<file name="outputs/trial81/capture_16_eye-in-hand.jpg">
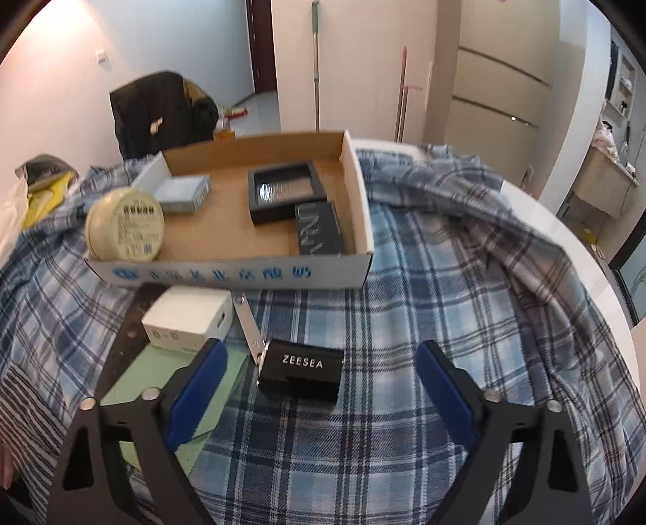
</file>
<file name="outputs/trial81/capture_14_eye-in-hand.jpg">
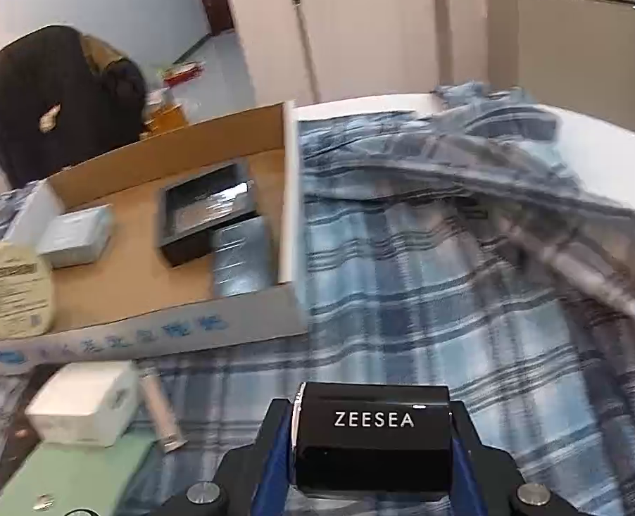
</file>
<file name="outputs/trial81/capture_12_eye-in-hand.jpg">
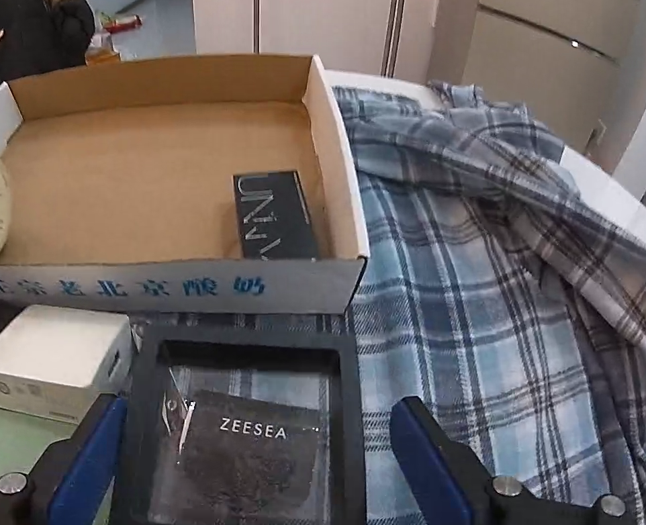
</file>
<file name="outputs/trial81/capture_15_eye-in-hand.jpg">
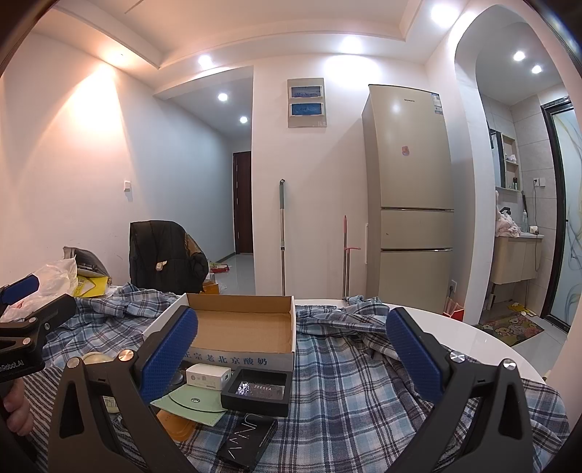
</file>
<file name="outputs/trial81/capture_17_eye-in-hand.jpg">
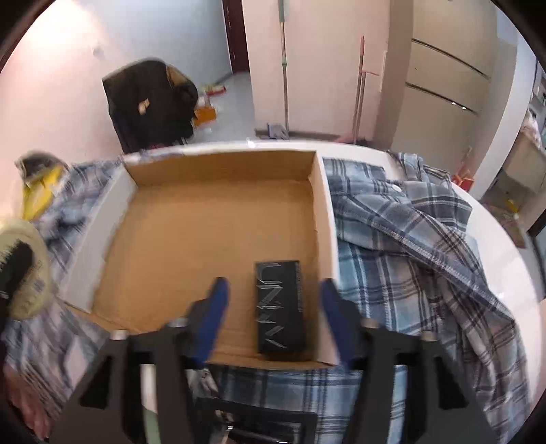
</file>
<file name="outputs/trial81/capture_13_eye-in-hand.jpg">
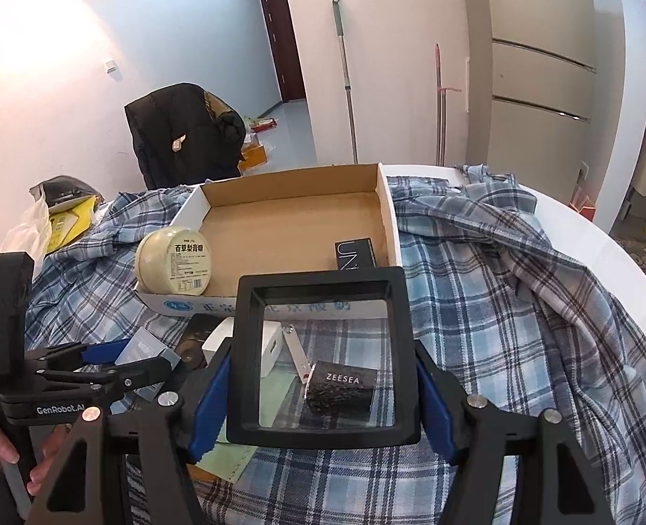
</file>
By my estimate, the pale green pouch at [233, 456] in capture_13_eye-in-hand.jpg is 0.124 metres from the camera.
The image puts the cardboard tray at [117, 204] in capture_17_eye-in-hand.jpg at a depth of 0.206 metres.
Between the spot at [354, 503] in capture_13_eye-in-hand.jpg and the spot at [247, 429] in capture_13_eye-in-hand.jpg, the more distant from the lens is the spot at [354, 503] in capture_13_eye-in-hand.jpg.
